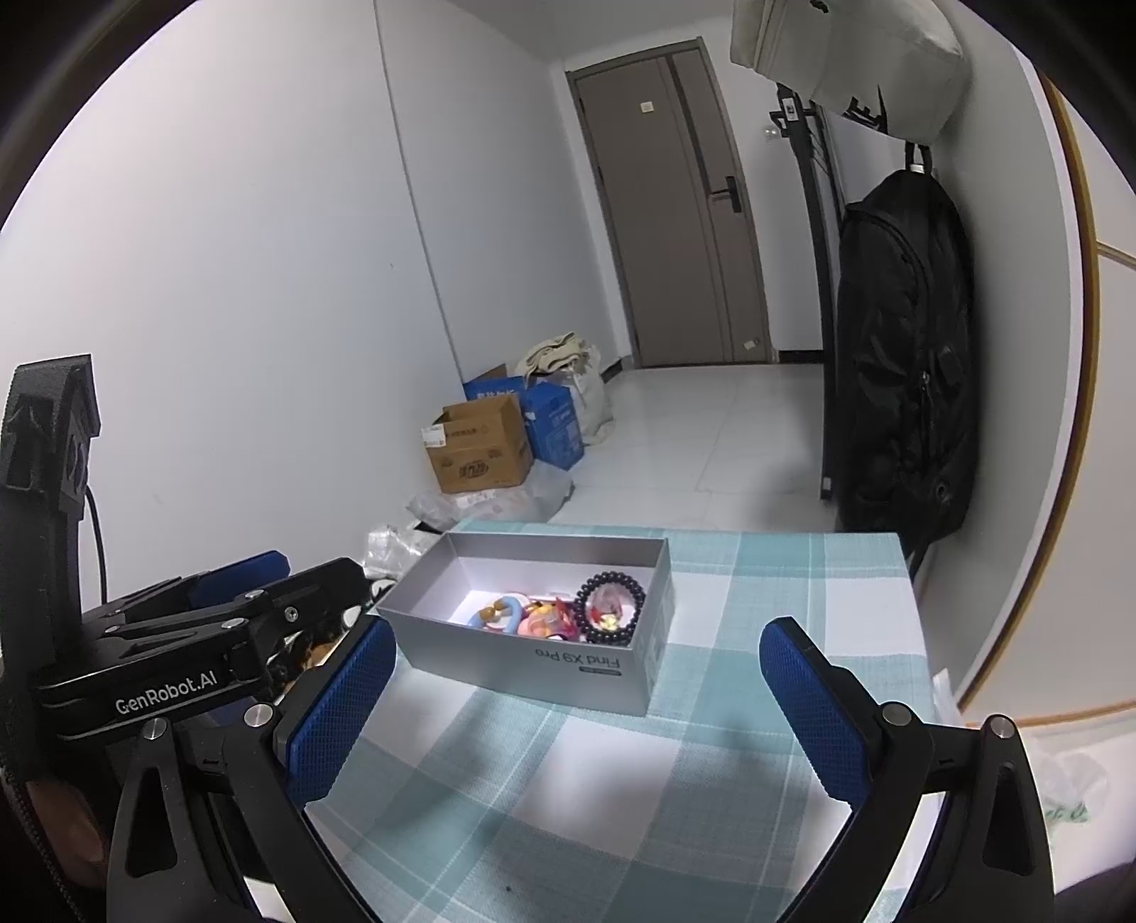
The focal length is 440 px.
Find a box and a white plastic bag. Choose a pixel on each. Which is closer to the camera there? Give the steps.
Box: at (467, 569), depth ≈ 35.7 cm
White plastic bag: at (546, 488), depth ≈ 127.0 cm
Depths: 35.7 < 127.0
Answer: box
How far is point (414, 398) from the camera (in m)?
1.244
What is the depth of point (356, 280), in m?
0.998
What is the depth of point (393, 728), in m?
0.246
